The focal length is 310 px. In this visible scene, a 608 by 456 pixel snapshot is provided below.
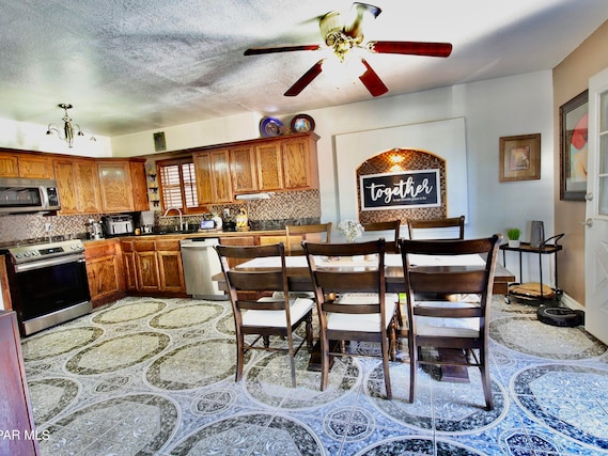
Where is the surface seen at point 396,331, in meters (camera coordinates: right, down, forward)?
(0.75, 0.83, 2.47)

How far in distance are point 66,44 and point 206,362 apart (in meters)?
2.64

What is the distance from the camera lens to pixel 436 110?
3821mm

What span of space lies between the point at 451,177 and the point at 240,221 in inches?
116

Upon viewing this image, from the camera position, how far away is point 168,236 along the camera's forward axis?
4448 mm

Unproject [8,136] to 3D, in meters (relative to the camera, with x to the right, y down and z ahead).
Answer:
(-3.76, -1.17, 4.15)

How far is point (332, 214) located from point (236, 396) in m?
2.84

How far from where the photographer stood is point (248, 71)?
3033 millimetres

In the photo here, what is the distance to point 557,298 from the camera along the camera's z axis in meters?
3.16

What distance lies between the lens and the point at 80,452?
170 centimetres

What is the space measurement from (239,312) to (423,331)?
46.8 inches

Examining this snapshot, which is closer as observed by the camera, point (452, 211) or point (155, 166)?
point (452, 211)

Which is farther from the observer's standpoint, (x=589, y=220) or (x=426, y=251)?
(x=589, y=220)

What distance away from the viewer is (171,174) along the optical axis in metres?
5.09

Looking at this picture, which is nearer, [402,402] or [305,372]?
[402,402]

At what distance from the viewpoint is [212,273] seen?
423cm

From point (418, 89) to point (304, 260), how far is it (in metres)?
2.75

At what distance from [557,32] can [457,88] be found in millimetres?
1218

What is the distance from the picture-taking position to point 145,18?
2.13m

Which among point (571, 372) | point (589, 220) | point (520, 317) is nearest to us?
point (571, 372)

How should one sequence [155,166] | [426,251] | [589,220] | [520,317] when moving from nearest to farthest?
[426,251]
[589,220]
[520,317]
[155,166]

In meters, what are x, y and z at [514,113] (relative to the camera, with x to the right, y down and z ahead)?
(2.44, -1.32, 3.51)

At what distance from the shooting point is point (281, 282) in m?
1.94
